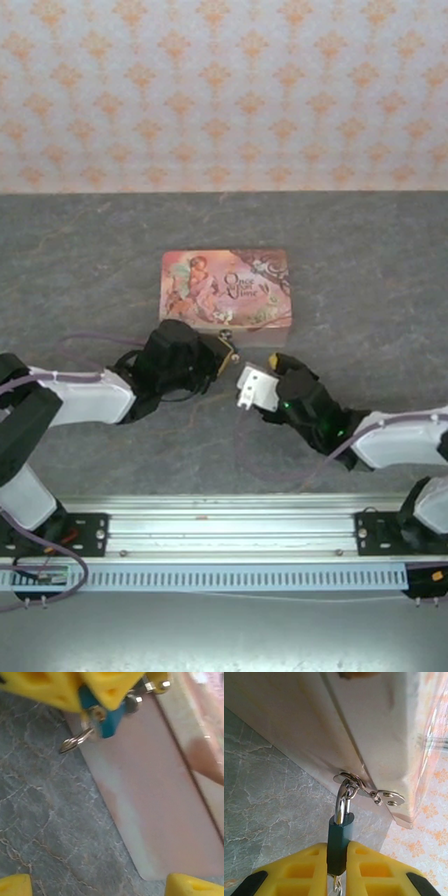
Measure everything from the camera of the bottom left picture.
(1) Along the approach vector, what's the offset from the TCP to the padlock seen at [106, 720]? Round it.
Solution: 2 inches.
